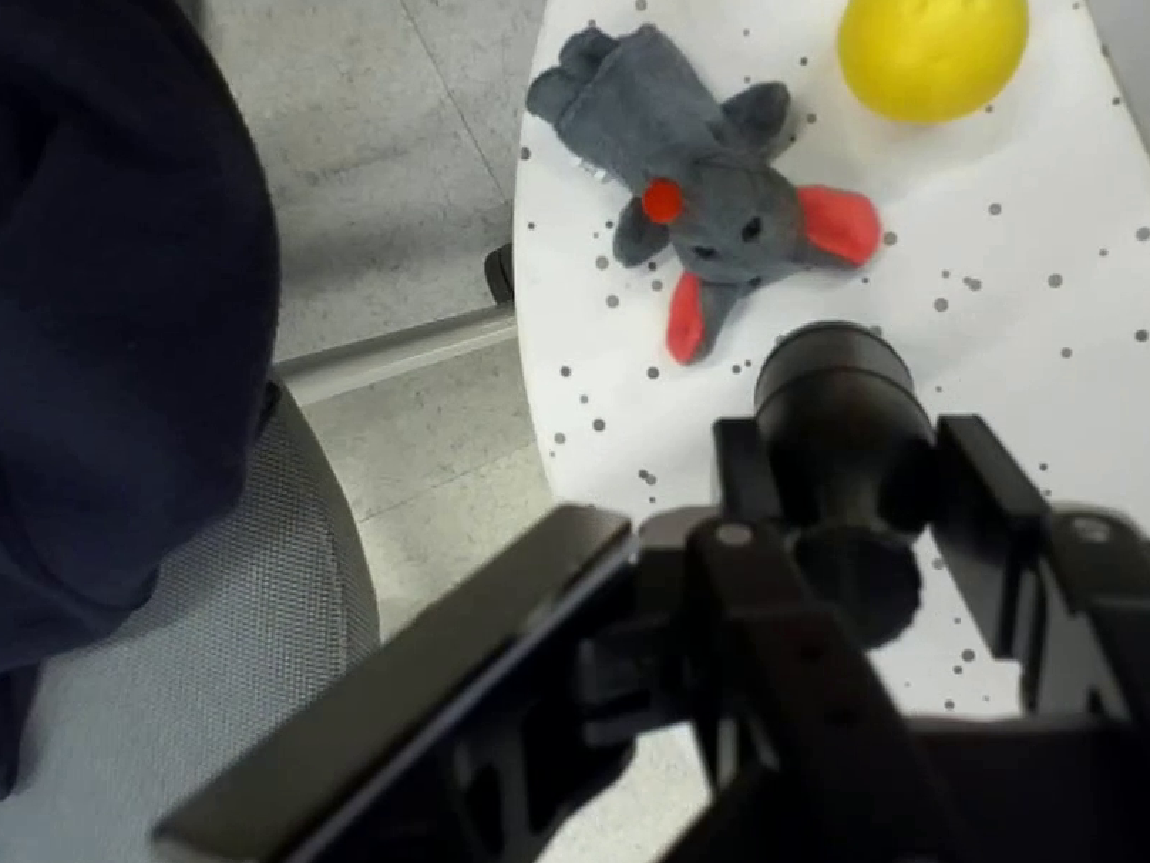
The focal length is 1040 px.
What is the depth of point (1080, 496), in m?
0.245
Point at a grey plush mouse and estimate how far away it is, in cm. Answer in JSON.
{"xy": [626, 104], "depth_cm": 22.1}
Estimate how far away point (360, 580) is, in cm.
44.7
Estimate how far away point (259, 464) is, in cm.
41.4
